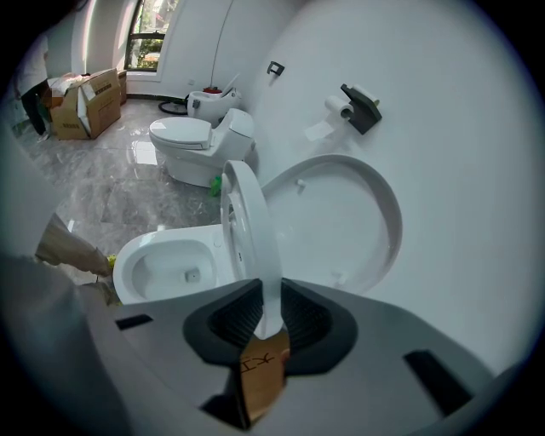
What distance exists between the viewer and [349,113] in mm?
322

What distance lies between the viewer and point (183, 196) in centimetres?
92.7

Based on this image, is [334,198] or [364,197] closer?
[364,197]

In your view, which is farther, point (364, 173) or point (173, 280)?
point (173, 280)

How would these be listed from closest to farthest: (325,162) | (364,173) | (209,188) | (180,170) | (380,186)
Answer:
(380,186) < (364,173) < (325,162) < (180,170) < (209,188)

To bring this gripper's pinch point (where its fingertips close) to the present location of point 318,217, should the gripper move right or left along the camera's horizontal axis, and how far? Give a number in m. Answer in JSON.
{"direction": "right", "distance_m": 0.120}

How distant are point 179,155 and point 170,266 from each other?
707 millimetres

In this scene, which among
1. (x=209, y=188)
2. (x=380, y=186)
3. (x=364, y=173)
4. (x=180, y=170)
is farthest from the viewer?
(x=209, y=188)

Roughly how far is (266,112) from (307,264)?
1253 millimetres

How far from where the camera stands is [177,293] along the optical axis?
1.622ft

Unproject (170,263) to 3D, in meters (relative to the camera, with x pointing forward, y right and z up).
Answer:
(0.504, -0.488, -0.239)

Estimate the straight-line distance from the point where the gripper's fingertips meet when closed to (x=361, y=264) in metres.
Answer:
0.22

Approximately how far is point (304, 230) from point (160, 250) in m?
0.58

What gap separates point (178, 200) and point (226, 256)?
0.74m

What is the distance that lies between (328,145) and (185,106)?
7.906 ft

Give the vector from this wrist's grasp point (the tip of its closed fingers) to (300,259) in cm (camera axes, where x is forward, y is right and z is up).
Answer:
(22.0, 8.3, -6.7)

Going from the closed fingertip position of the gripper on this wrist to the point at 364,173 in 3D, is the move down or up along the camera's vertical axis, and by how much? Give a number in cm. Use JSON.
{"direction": "up", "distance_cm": 13.4}

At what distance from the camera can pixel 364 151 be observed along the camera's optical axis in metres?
0.35

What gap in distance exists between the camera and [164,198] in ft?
2.74

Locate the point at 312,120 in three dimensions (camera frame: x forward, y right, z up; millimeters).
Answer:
(550, 205, 476)

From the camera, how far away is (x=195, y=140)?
2.240 ft

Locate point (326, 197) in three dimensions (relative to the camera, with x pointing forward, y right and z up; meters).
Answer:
(0.285, 0.128, 0.038)

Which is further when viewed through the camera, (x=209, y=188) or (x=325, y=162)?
(x=209, y=188)

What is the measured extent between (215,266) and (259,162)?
0.85 metres

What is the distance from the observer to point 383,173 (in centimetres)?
30.6

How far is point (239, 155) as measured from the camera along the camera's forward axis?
0.83 meters

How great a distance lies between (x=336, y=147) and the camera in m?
0.45
